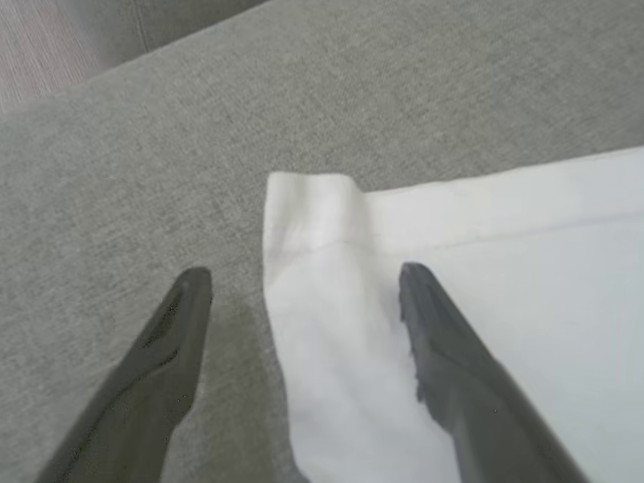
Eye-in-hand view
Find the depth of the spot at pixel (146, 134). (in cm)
About 13.5 cm
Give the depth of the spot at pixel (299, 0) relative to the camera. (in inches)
About 6.2 in
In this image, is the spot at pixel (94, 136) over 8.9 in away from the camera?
No
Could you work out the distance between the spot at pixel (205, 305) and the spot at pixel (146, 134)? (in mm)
About 66 mm
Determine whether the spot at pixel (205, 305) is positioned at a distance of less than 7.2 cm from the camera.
No
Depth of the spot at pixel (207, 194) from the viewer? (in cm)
About 12.5 cm
